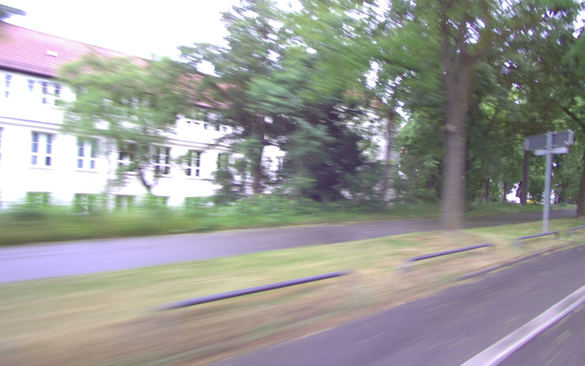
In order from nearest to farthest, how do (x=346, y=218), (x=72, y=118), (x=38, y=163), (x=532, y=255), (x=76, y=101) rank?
(x=532, y=255) < (x=346, y=218) < (x=76, y=101) < (x=72, y=118) < (x=38, y=163)

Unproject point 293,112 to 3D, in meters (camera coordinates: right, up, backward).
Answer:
(0.05, 2.61, -14.08)

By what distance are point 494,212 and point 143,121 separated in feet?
62.9

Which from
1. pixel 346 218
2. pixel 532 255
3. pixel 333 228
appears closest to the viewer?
pixel 532 255

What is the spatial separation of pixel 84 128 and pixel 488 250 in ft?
58.8

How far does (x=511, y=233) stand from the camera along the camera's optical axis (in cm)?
978

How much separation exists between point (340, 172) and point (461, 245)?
8013mm

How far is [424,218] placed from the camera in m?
14.3

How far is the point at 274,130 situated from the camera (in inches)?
659

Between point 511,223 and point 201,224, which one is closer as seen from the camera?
point 201,224

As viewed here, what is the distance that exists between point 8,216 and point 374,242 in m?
7.15

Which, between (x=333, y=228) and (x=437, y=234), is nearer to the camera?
(x=437, y=234)

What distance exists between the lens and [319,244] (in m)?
7.20

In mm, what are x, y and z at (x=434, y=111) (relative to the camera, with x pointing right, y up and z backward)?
(5743, 2776, -14521)

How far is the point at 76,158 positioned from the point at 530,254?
96.2 feet

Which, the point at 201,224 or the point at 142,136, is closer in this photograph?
the point at 201,224

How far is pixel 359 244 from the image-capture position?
731 centimetres

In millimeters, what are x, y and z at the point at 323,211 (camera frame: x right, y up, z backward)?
(1065, -954, -12371)

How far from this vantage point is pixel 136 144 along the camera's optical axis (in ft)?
66.7

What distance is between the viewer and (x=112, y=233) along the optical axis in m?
7.83

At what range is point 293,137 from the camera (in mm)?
12004

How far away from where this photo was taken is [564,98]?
18.6 meters

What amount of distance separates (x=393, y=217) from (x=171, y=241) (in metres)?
8.86
